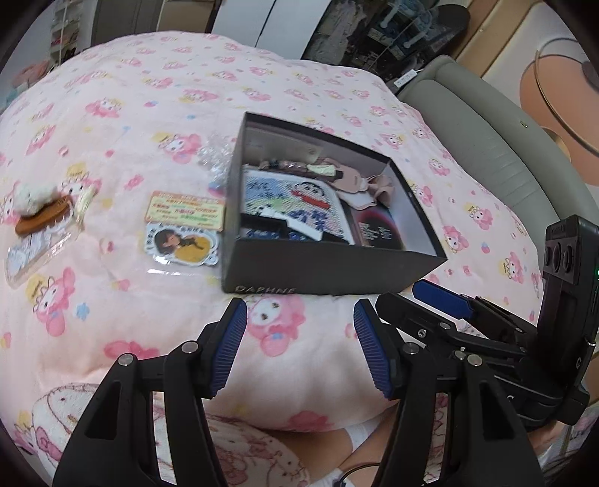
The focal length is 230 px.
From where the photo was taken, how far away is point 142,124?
0.324 metres

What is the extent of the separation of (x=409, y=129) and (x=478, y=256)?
0.552 metres

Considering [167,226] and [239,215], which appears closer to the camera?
[239,215]

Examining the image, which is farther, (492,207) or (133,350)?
(492,207)

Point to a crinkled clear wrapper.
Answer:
(215,157)

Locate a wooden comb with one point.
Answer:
(41, 219)

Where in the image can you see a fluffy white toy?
[33,197]

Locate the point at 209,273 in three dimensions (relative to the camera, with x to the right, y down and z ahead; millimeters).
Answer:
(-102, 34, 255)

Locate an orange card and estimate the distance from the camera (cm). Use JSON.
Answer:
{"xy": [185, 212], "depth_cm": 28.0}

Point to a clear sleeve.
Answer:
(35, 255)

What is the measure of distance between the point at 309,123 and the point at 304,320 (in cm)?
50.4

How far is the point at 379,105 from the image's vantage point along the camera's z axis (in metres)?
0.796

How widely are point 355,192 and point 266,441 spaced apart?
379 mm

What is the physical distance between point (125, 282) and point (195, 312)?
9.1cm

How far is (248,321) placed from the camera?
22.9 centimetres

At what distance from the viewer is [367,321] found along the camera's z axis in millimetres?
97

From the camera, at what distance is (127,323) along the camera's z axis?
176mm

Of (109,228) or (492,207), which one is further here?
(492,207)

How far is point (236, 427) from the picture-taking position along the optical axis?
15.7 cm

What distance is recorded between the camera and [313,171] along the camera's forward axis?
14.39 inches

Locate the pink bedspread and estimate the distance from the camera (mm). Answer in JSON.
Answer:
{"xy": [149, 112], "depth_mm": 348}

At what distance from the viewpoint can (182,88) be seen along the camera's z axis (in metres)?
0.433

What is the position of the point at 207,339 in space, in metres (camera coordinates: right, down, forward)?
(-0.036, 0.038, 0.082)
